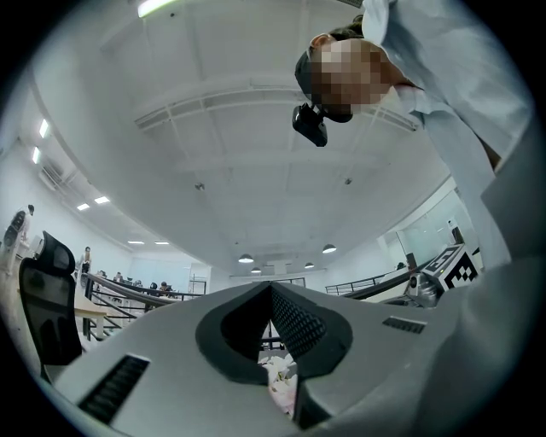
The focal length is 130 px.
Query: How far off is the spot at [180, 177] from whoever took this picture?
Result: approximately 2.72 m
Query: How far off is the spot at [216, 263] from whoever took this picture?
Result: approximately 4.96 m
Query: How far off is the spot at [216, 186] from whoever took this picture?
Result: approximately 3.17 m
